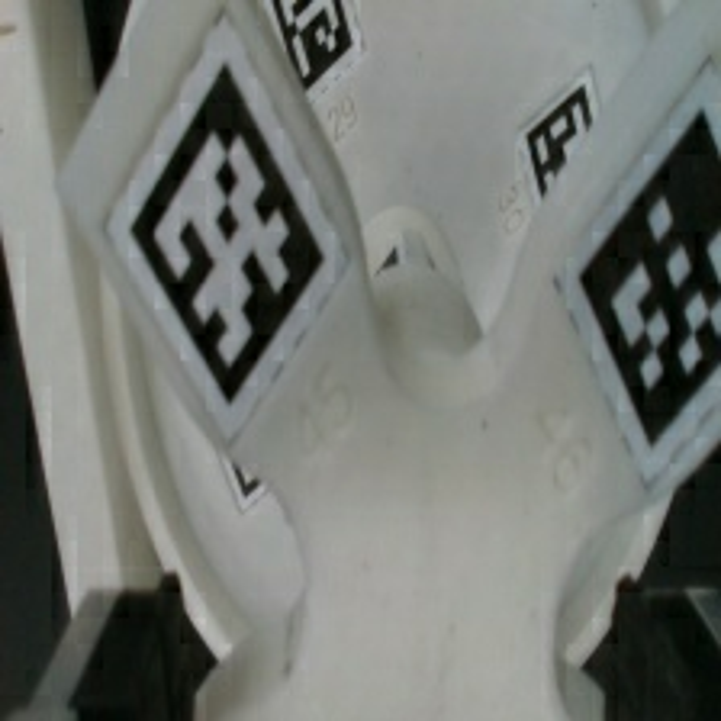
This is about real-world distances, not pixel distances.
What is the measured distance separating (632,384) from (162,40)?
2.78 inches

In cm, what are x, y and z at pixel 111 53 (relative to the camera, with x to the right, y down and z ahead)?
(-8.6, -5.7, 17.2)

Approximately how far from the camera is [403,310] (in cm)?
10.2

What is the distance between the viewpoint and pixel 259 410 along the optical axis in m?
0.076

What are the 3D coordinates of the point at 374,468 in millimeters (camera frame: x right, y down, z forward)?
(1, 10, 77)

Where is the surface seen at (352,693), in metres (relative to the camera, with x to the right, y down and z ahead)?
(-0.002, 0.031, 0.084)

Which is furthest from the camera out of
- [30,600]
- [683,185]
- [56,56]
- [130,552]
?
[30,600]

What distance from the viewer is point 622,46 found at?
0.166 metres

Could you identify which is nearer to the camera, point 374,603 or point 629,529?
point 374,603

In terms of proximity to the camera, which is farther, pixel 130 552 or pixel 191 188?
pixel 130 552

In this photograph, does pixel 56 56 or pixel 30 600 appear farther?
pixel 30 600

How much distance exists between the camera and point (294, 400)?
0.075 meters

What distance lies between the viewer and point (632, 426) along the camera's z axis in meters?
0.075

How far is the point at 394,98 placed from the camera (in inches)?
6.72

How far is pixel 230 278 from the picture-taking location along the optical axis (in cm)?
7.2

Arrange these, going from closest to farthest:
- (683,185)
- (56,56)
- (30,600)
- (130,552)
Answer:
(683,185) → (56,56) → (130,552) → (30,600)

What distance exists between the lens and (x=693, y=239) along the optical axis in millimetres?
70

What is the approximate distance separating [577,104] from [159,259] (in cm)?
14.5

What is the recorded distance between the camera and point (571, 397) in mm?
75

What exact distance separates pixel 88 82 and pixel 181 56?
0.127m

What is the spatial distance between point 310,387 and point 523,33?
0.410ft

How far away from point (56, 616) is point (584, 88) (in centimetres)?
23.4

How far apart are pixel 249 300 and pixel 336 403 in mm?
15
